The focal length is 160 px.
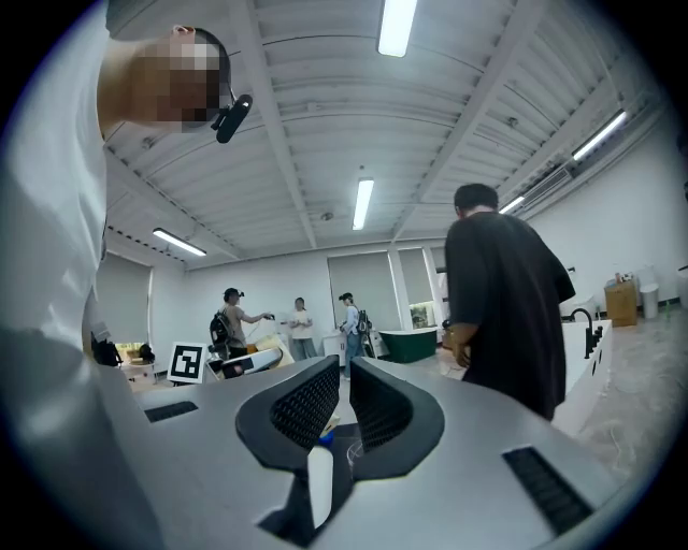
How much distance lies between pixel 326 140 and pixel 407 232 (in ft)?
9.478

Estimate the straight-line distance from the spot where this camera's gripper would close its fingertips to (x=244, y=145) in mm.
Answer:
2031

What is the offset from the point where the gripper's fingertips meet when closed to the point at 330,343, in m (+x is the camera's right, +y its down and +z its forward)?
(-0.287, 1.185, 2.790)

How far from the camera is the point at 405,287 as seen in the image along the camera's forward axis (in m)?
3.644

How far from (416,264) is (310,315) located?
2815 mm

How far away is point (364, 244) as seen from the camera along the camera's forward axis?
3.850 m

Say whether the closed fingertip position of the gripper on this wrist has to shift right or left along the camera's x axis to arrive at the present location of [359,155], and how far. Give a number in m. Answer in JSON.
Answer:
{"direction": "right", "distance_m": 0.160}

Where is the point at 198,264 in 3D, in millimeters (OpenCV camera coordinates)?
(-3750, -306, 3283)

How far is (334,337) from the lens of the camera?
9.532 ft

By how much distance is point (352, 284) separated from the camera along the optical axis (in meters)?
3.704

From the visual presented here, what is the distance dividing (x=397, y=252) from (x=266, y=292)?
125.92 inches

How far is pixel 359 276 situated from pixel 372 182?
2339 millimetres

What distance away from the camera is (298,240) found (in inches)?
135.01

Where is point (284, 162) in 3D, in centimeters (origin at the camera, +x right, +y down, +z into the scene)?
(-62.9, -116.1, 139.6)

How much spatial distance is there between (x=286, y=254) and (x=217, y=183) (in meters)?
2.187

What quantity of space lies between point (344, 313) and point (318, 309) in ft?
1.873

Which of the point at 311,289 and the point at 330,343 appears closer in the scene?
the point at 330,343

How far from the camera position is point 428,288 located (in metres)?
3.766

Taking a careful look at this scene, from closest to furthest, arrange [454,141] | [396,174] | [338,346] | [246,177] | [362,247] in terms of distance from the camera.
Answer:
[454,141], [246,177], [396,174], [338,346], [362,247]

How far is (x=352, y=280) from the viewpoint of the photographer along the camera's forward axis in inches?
146.45

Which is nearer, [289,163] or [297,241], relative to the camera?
[289,163]

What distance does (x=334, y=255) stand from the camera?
3.741 metres

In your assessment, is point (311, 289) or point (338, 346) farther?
point (311, 289)

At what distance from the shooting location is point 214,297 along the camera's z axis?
328.4 cm

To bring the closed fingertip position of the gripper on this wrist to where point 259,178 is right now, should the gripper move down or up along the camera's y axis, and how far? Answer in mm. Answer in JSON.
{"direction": "up", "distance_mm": 1258}

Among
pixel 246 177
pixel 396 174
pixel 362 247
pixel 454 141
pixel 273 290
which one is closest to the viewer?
pixel 454 141

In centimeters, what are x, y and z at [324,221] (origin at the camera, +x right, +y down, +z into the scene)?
(-41.2, -102.2, 291.2)
